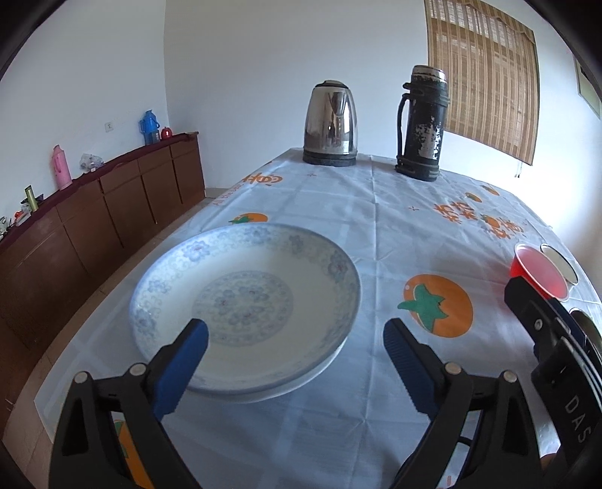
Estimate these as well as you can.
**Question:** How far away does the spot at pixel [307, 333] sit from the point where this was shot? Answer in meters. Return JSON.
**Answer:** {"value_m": 0.155}

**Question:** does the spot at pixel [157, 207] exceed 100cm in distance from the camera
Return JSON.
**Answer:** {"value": true}

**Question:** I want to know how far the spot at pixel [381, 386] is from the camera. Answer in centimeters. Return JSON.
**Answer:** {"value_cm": 14.5}

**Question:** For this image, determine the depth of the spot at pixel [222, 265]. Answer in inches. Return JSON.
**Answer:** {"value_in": 8.6}

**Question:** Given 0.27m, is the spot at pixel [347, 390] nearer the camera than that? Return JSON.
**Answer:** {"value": true}

